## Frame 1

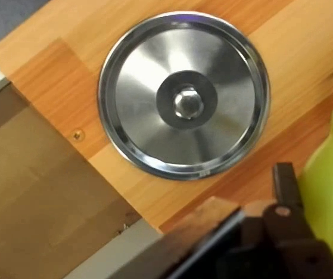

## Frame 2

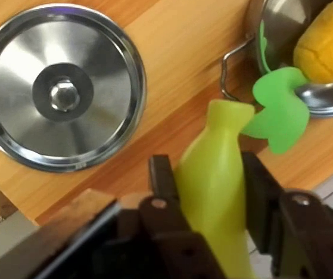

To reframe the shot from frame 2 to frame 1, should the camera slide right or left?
left

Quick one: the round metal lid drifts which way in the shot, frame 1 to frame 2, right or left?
left

